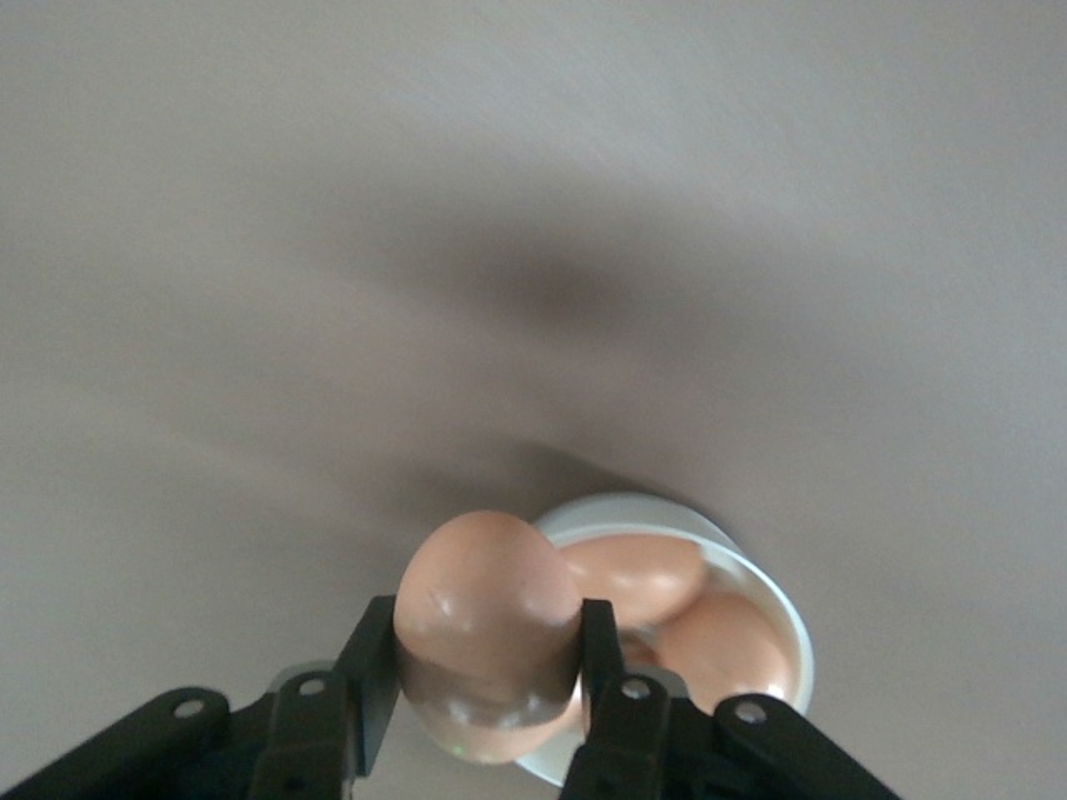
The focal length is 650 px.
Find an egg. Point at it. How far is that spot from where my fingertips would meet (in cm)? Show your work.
Where the fingertips would meet: at (495, 637), depth ≈ 16.4 cm
Egg: at (487, 617), depth ≈ 13.6 cm
Forward = object depth - fingertip depth = 13.6 - 16.4 = -2.8 cm
Right of the fingertips ≈ 0.0 cm
Down from the fingertips ≈ -1.5 cm
Total distance = sqrt(forward^2 + right^2 + down^2) = sqrt((-2.8)^2 + 0.0^2 + (-1.5)^2) = 3.2 cm
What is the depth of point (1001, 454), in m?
0.23
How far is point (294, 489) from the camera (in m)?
0.26
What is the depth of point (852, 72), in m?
0.20
